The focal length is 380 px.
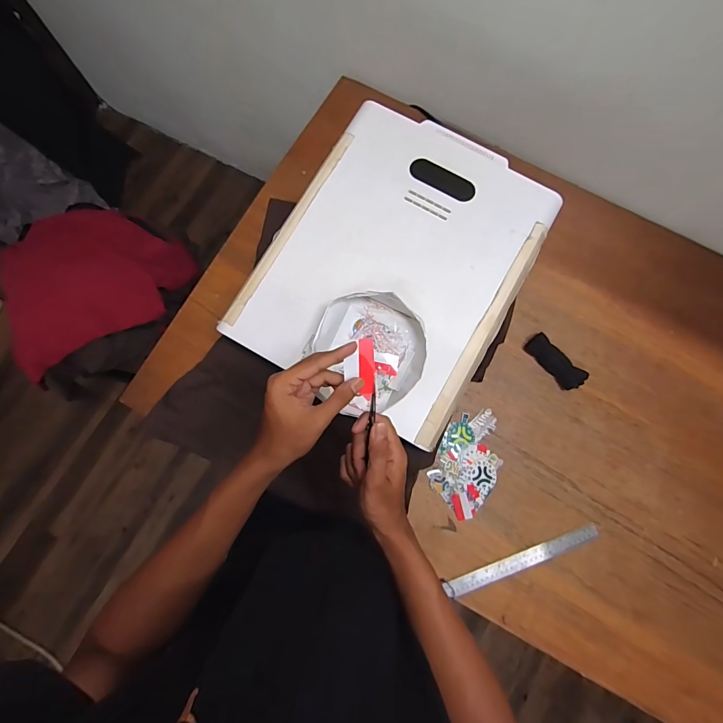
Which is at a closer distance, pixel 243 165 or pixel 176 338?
pixel 176 338

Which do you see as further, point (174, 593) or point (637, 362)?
point (637, 362)

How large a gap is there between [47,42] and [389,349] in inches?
83.62

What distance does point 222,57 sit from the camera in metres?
1.392

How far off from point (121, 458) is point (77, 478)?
0.194 meters

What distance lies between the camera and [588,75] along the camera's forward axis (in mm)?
894

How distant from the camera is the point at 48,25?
156.1cm

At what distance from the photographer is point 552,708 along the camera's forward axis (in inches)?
54.96

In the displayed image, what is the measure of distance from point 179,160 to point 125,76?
1.234 feet

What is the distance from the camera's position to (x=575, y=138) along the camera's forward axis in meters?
0.964

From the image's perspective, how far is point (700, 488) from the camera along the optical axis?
755mm

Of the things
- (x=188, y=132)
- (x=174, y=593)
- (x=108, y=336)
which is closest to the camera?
(x=174, y=593)

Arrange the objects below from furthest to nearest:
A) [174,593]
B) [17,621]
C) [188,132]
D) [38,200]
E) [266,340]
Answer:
[188,132]
[38,200]
[17,621]
[266,340]
[174,593]

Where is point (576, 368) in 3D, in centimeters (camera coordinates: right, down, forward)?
(43.2, 1.3, 76.1)

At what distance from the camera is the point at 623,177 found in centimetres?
96.1

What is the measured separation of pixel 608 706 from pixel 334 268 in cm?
176.8

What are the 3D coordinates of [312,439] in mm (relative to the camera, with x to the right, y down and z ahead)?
(-51, 81, 402)

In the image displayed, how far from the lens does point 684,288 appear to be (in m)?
0.839

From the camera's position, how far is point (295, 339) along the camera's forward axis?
0.617m

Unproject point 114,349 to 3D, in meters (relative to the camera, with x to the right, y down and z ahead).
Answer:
(-0.594, -0.029, 0.920)

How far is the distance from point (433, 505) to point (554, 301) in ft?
1.626

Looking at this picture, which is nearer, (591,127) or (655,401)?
(655,401)

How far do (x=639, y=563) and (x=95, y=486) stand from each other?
175.3cm
